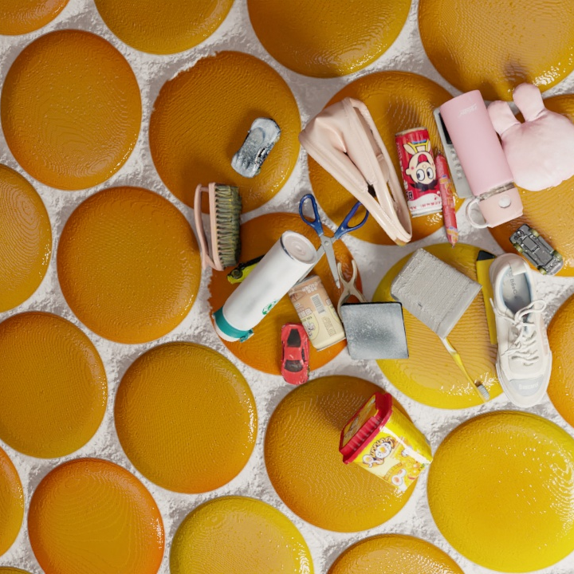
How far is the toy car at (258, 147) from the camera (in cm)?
120.3
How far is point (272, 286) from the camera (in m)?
1.139
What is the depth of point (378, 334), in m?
1.161
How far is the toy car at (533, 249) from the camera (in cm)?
112.9
